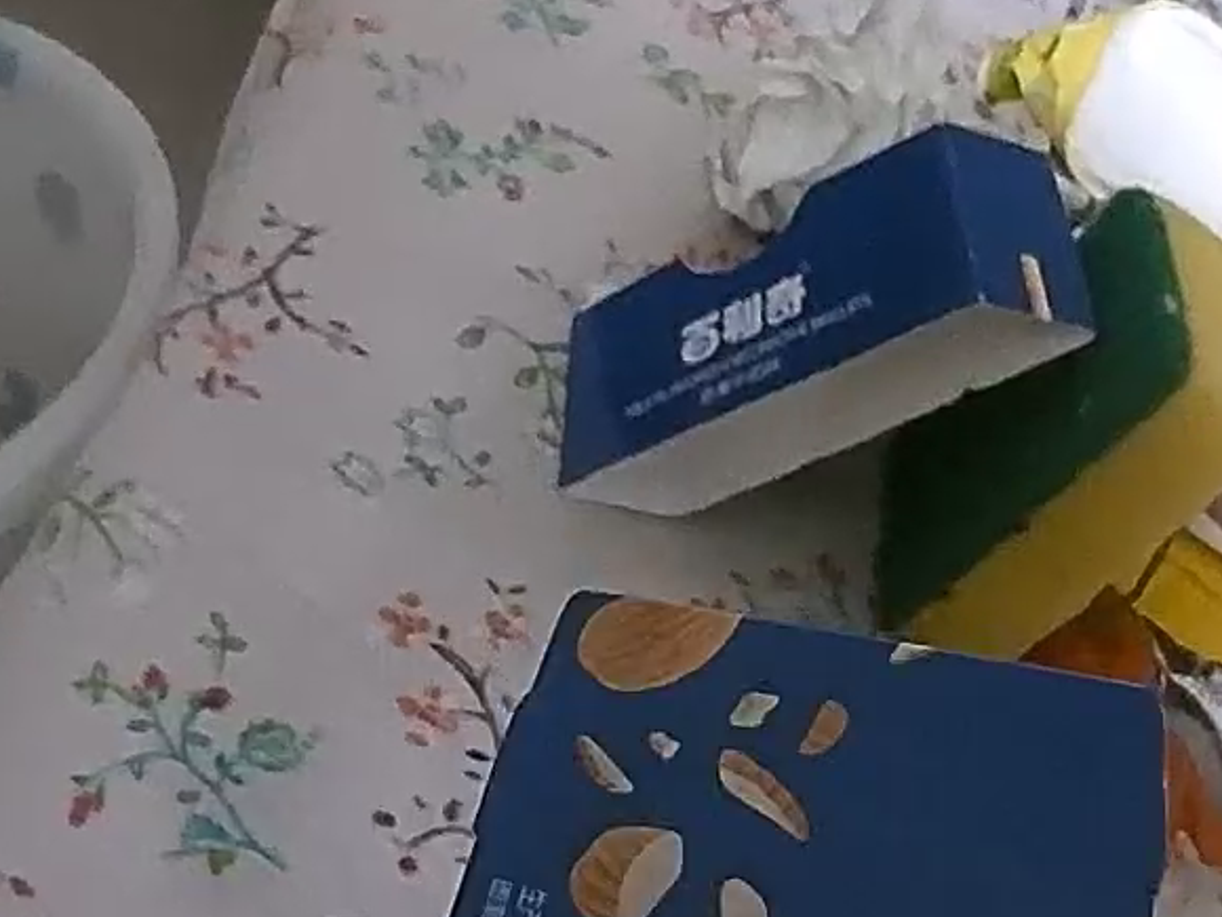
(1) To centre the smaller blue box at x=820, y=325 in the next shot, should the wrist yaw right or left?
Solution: Right.
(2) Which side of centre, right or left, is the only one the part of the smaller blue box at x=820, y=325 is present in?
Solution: Right.
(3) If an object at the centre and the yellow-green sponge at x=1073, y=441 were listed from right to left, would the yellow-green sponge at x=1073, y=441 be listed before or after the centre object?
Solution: Before.
